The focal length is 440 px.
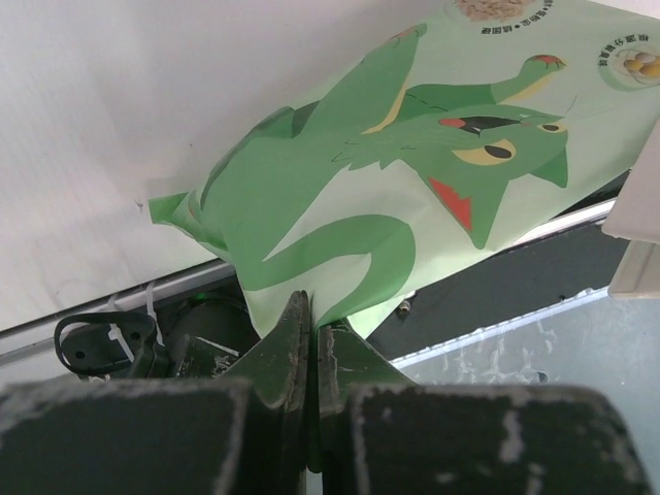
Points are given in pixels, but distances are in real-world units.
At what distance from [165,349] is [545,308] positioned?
0.28 m

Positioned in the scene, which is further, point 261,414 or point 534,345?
point 534,345

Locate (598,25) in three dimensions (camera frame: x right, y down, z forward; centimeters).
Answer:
(11.3, -9.3, 18.8)

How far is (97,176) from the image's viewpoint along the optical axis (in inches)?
10.42

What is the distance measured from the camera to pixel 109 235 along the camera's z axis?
0.28 meters

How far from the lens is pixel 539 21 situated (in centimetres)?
19.8

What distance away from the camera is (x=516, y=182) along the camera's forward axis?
5.31 inches

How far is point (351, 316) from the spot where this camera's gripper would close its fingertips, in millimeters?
36

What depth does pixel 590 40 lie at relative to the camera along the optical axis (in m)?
0.18

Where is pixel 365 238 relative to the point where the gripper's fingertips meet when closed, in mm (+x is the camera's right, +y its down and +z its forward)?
(15, -21, -20)

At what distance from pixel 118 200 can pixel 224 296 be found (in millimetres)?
90

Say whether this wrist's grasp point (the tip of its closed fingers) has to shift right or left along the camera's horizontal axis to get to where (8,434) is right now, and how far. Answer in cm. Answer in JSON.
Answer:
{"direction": "left", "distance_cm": 1.8}

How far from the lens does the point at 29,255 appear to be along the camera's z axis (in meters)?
0.28

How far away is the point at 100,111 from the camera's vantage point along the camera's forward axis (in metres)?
0.25

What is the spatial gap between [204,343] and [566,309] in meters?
0.28

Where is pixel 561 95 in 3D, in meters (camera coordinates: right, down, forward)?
(0.086, -0.056, 0.165)

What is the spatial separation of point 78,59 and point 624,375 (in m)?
0.47

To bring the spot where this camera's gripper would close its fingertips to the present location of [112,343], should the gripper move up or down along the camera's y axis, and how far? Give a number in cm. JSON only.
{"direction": "down", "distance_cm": 4.8}

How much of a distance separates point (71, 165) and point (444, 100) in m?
0.22

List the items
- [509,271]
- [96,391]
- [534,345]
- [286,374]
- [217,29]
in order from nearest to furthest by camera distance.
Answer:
[96,391]
[286,374]
[217,29]
[509,271]
[534,345]

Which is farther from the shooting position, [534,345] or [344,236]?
[534,345]

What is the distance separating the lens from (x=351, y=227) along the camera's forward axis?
5.31 inches

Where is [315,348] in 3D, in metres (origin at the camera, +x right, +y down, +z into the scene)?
(-0.003, 0.022, 0.096)

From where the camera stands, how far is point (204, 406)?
3.3cm

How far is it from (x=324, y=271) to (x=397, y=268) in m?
0.02

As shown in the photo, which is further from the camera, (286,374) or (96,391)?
(286,374)

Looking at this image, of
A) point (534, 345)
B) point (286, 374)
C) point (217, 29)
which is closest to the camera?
point (286, 374)
